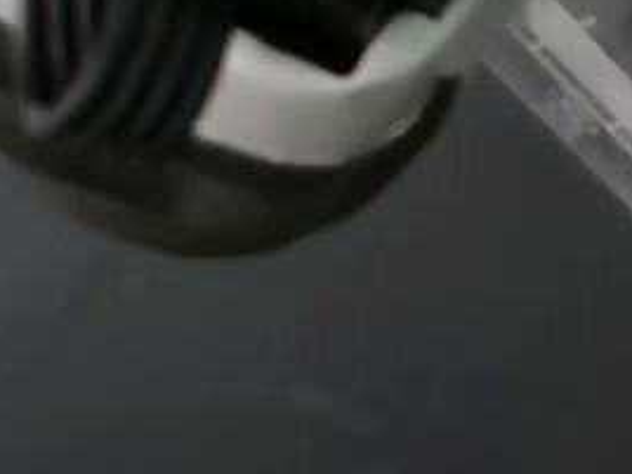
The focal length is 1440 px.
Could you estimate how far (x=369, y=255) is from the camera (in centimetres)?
40.7

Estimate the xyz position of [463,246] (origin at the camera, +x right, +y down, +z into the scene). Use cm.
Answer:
(3.9, 0.2, 38.3)

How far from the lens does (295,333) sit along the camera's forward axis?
396mm

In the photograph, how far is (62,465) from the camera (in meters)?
0.412

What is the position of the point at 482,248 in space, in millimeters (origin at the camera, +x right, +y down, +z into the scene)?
(43, 3, 376)

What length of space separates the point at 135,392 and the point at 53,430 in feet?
0.094

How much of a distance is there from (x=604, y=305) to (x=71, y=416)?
0.176m

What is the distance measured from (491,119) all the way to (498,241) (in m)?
0.066

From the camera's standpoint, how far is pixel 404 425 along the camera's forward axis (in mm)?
335

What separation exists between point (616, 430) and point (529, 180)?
11.4 cm

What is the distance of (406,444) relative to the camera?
329 mm

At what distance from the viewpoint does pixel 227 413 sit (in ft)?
1.258

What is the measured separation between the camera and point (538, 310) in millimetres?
341

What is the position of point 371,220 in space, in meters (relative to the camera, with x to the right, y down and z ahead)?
(0.016, -0.005, 0.424)

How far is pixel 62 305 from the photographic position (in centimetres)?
49.7

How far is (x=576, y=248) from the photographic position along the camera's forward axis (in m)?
0.352
